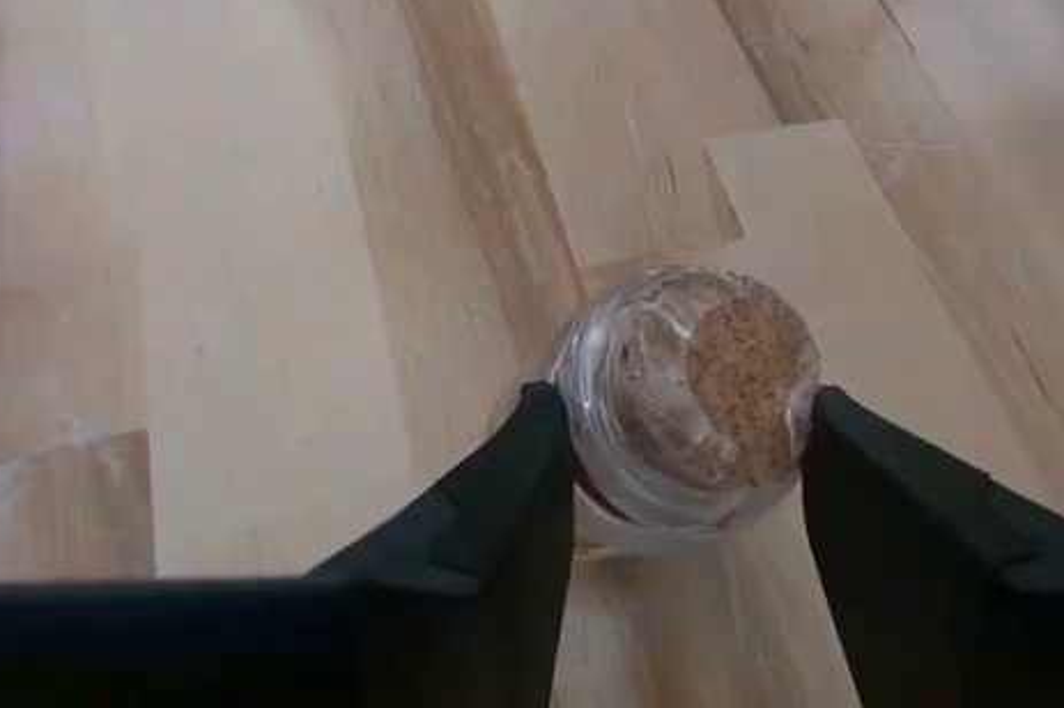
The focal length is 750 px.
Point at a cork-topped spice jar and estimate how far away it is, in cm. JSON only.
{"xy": [683, 364], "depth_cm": 10.3}
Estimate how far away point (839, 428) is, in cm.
9.0
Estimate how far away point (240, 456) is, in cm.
14.3
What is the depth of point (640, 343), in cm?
10.5
